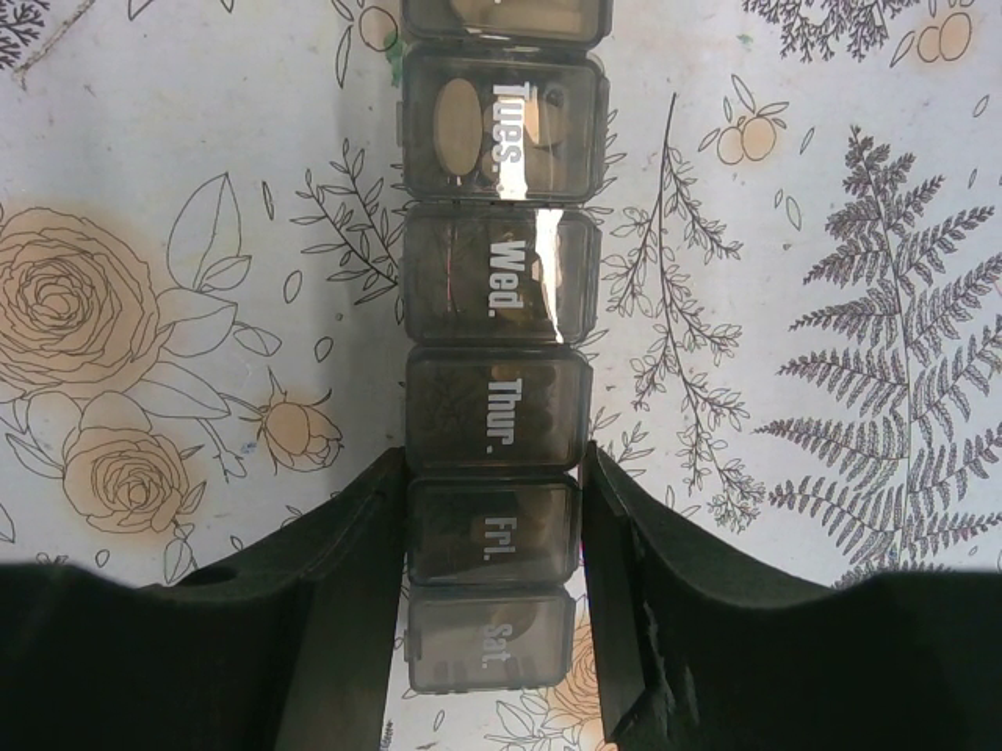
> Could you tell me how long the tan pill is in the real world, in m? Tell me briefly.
I'd guess 0.017 m.
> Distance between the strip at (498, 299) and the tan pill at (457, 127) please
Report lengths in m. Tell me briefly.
I get 0.033 m.
